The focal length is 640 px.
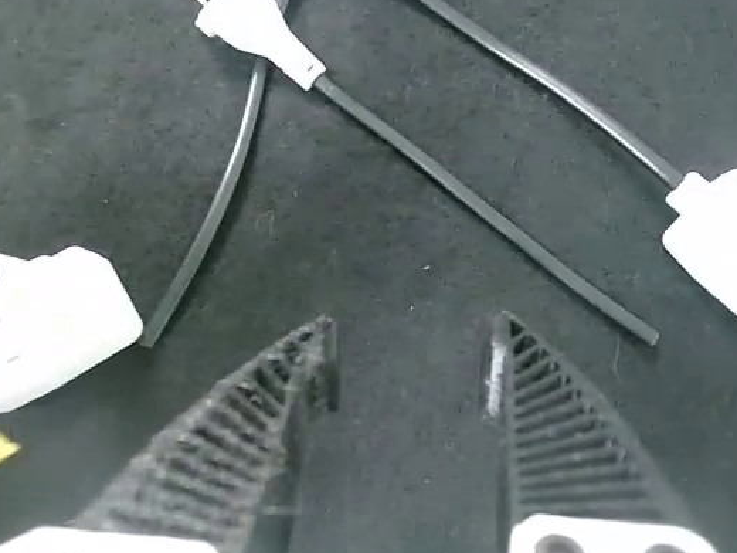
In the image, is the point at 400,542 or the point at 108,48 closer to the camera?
the point at 400,542

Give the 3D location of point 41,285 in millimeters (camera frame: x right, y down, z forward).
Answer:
(-88, 2, 177)

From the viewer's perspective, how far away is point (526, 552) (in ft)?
0.248

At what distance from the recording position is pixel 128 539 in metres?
0.079

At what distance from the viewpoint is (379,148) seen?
0.660 feet

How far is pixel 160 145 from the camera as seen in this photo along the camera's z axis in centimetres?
20.3

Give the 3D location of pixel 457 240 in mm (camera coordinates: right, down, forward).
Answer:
(27, -11, 196)

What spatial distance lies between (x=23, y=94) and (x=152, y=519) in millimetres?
172

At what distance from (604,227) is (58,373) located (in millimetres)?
163

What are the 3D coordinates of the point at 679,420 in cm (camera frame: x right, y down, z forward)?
(9.0, 4.2, 18.7)

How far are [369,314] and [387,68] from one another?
0.079 m

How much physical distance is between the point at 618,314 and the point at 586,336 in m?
0.012

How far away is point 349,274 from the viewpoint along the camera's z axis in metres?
0.196

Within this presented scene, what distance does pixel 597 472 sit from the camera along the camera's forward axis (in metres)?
0.091

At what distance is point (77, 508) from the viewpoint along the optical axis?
0.189 meters

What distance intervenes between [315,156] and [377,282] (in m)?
0.044

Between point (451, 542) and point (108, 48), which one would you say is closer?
point (451, 542)

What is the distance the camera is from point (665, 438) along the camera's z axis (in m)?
0.186

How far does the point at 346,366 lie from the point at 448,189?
62 millimetres

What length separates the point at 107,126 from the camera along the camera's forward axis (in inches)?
8.04
